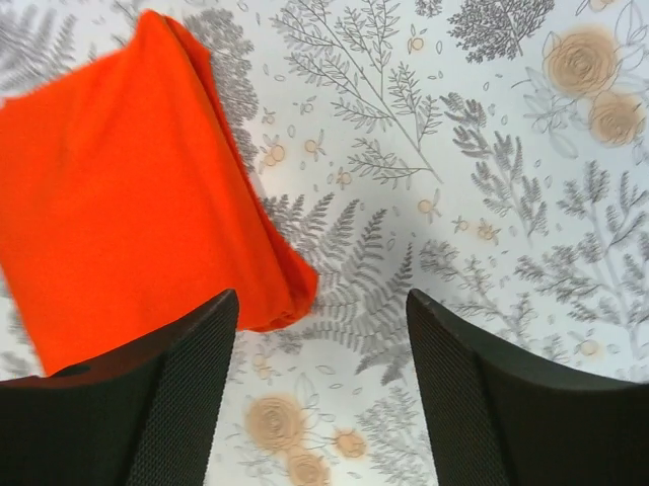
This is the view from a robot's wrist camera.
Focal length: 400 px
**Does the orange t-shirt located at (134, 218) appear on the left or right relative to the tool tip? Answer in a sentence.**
Aligning the TCP with the orange t-shirt located at (134, 218) requires a shift to the left.

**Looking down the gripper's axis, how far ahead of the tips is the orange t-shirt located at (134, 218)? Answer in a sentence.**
The forward distance from the fingertips along the approach axis to the orange t-shirt located at (134, 218) is 110 millimeters.

